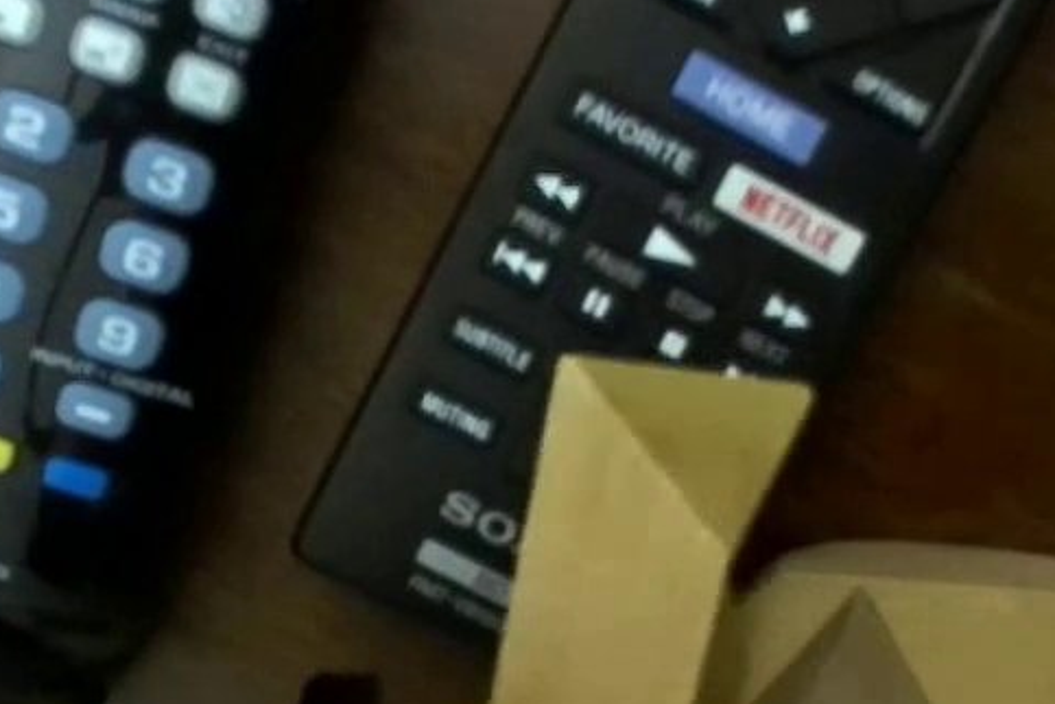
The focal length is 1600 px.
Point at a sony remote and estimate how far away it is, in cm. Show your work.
Position in the image: (748, 158)
Edges: (549, 23), (912, 233)
Size in the image = sqrt((912 - 549)**2 + (233 - 23)**2) = 419 px
Actual size ~ 4.4 cm
Depth = focal length * actual size / size in the image = 1600 * 4.4 / 419 = 16.8 cm
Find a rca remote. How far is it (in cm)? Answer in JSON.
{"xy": [9, 158], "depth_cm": 16.1}
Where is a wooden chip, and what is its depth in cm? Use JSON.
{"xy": [608, 659], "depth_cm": 15.9}
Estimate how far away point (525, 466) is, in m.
0.18
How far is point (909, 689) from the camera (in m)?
0.17
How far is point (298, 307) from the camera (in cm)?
19.0
